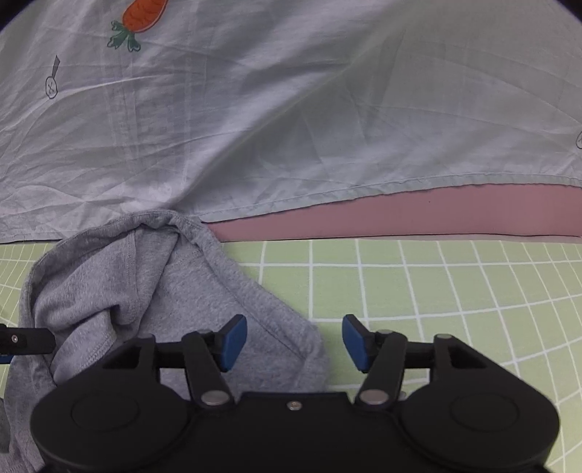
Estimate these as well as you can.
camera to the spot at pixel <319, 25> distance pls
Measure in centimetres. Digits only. 12.2
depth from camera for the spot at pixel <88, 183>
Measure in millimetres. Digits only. 219
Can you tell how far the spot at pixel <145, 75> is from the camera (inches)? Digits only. 5.6
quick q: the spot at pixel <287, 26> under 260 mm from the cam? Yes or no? yes
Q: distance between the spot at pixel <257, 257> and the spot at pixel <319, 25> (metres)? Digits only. 0.177
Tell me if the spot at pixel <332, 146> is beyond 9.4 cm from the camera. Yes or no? yes
